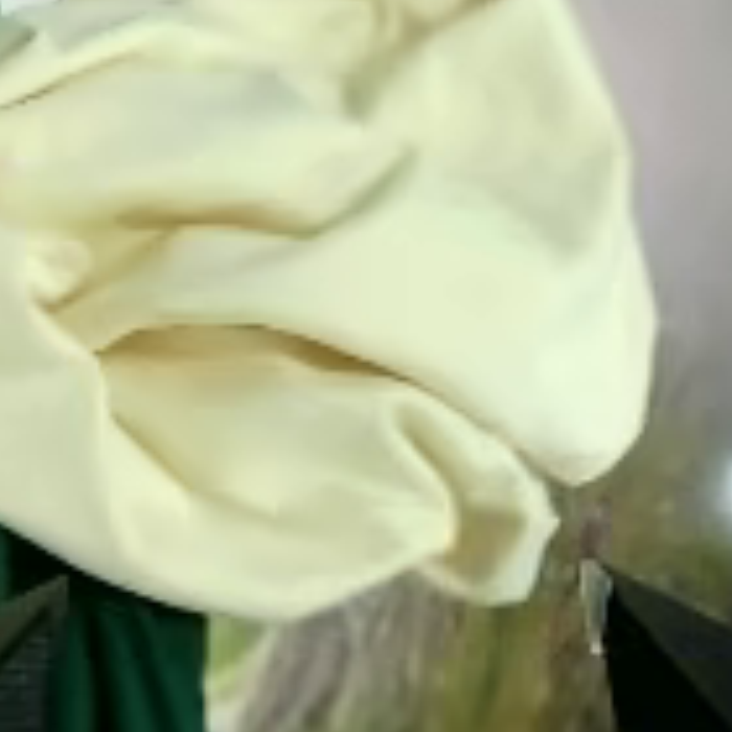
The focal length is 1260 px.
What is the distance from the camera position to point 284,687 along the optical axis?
0.359 metres

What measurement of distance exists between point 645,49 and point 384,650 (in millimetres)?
250

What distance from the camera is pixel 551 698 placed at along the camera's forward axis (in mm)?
405

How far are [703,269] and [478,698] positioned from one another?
0.621 ft

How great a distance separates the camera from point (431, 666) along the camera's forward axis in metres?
0.385

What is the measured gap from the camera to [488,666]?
39.5 centimetres

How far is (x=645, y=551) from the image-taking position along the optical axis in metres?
0.439

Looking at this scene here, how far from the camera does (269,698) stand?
356mm

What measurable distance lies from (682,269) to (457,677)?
0.181 metres

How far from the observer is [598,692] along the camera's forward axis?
41.1 cm

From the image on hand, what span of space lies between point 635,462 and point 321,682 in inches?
5.71

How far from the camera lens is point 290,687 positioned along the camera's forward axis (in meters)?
0.360

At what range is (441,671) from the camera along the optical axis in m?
0.386

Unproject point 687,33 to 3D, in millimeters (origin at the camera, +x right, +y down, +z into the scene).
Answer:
(123, -128, 494)

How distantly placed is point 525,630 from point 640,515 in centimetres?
6.6

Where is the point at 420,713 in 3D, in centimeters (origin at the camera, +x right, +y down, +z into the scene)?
(1.7, 10.6, 38.0)

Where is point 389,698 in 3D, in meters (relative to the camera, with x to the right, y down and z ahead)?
(0.007, 0.100, 0.375)

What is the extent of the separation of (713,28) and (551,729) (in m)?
0.279
